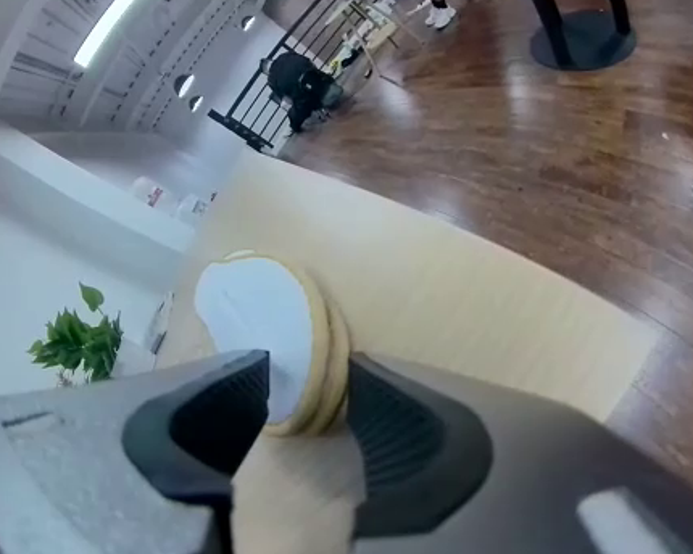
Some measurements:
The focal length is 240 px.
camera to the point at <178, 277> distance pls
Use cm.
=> 70.6 centimeters.
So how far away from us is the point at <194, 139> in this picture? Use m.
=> 3.942 meters.
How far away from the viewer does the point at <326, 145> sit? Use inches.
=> 82.9 inches.
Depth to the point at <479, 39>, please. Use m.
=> 1.070 meters.
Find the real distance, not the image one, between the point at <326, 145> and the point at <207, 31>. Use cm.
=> 437.3 centimeters.
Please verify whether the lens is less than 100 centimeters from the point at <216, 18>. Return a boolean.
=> False
